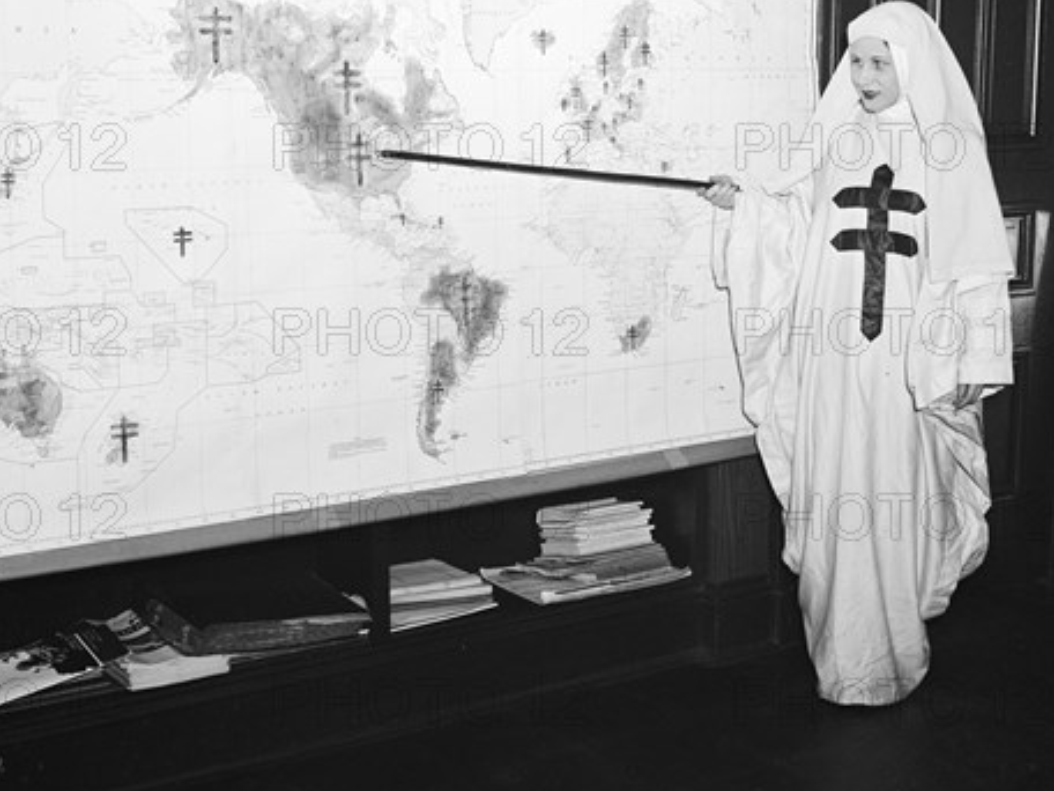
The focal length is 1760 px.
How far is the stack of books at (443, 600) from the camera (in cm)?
358.4
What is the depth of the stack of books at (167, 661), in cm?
322.9
